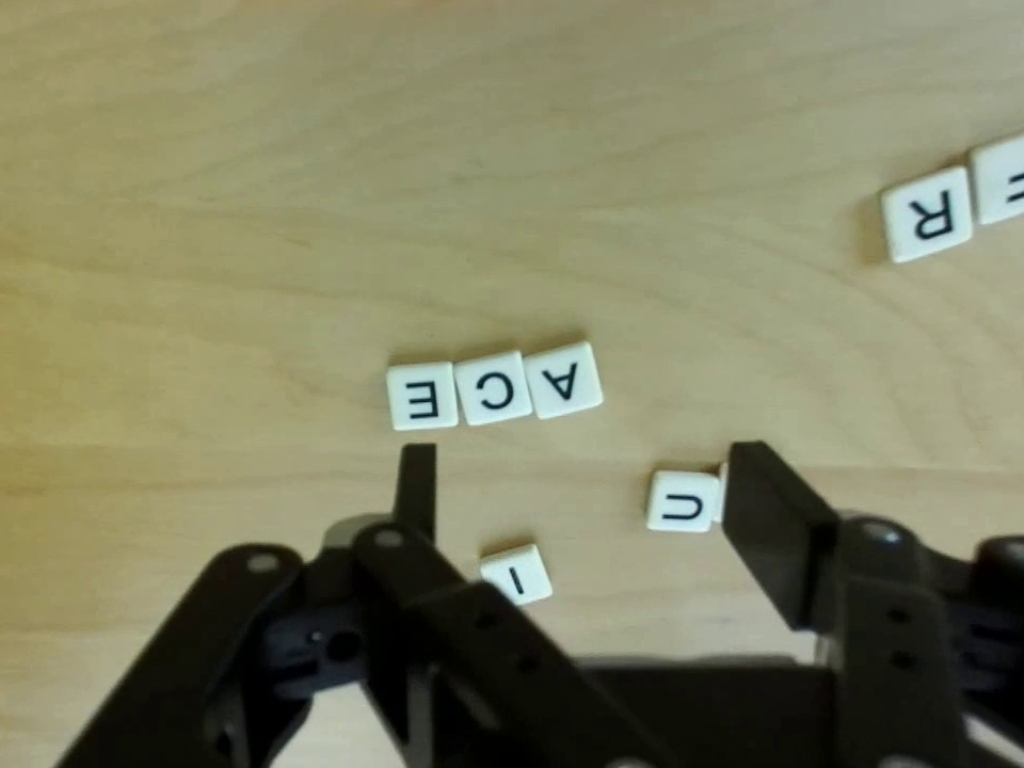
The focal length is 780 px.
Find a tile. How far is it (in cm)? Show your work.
Position in the image: (925, 206)
Edges: (918, 179), (939, 251)
Span in pixels = sqrt((939 - 918)^2 + (251 - 179)^2) = 75 px
True span ≈ 2.0 cm
Distance = focal length * true span / span in pixels = 780 * 2.0 / 75 = 20.8 cm
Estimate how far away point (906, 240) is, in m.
0.20
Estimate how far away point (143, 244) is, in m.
0.20
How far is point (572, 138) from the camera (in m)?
0.19
